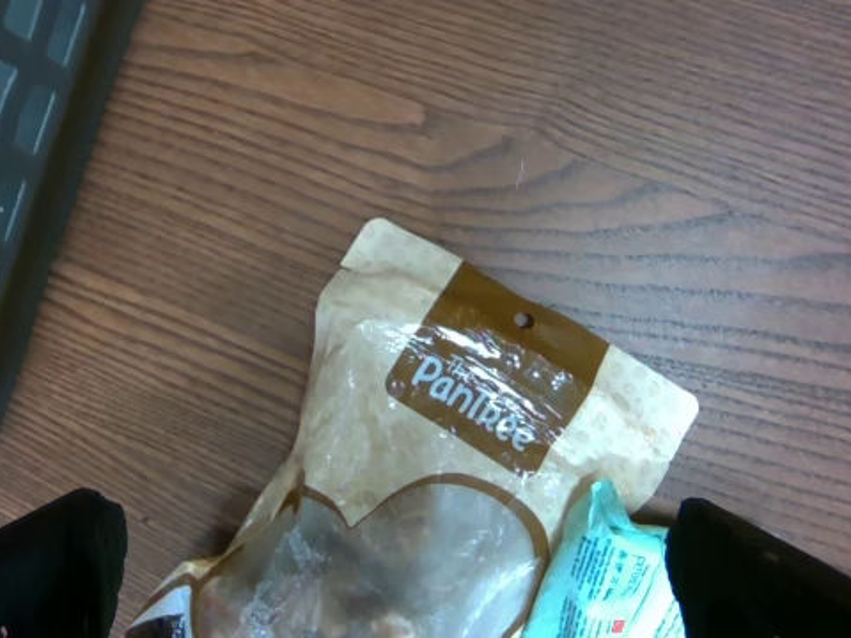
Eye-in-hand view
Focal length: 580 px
What's the left-right separation from the fingertips to the brown Panitee snack bag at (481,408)?
A) left: 3.6 cm B) right: 3.6 cm
B
Distance from the jaw tips to the brown Panitee snack bag along the approach axis?
A) 5.3 cm B) 11.6 cm
B
